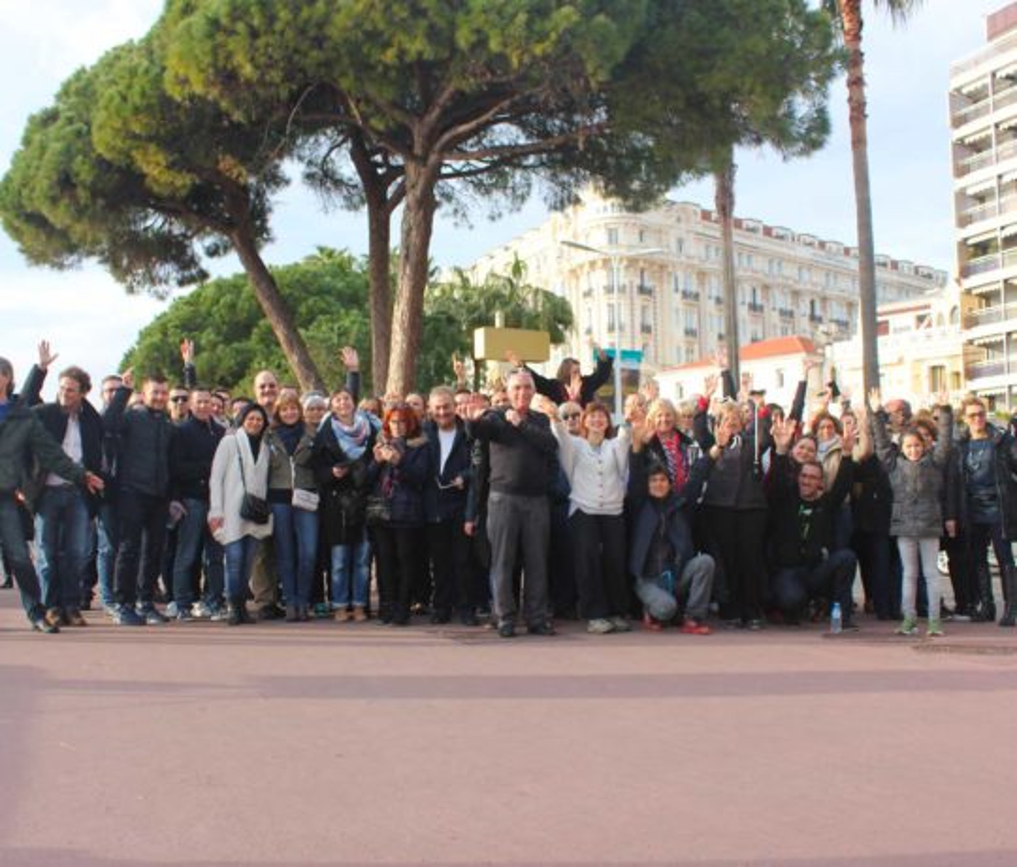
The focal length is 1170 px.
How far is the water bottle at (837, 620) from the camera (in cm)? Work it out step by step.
Opposite edges: (836, 601), (836, 634)
Real size ≈ 25.9 cm
Size in the image = 634 - 601 = 33 px
Depth = focal length · real size / size in the image = 1170 · 25.9 / 33 = 918.3 cm
